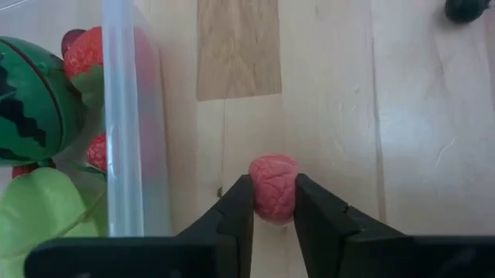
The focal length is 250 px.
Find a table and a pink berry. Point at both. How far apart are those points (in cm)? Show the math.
Table: at (402, 116), depth: about 11.1 cm
Pink berry: at (272, 188), depth: about 9.8 cm
Gap in the image plane: about 6.6 cm
Depth gap = 11.1 - 9.8 = 1.3 cm
Total distance = sqrt(gap in the image plane^2 + depth gap^2) = sqrt(6.6^2 + 1.3^2) = 6.7 cm
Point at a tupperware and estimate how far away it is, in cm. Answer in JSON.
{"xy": [124, 116], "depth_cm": 8.8}
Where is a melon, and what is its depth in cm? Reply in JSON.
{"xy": [28, 100], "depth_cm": 10.3}
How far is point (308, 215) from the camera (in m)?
0.08
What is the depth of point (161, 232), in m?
0.12
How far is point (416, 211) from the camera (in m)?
0.11
